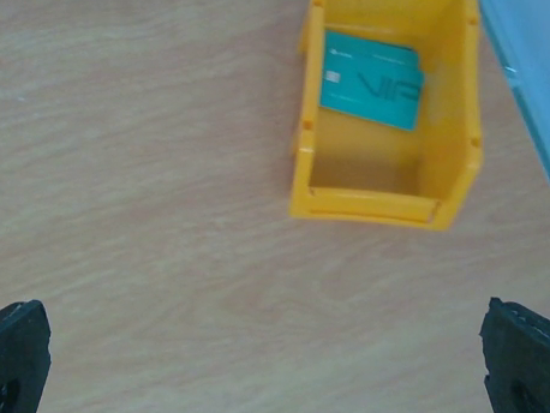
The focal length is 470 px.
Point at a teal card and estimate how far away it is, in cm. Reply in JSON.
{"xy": [370, 83], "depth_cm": 39.4}
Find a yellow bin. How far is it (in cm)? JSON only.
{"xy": [444, 177], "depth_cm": 34.1}
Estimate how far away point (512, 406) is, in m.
0.083
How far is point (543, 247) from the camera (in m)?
0.383
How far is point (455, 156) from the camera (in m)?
0.329
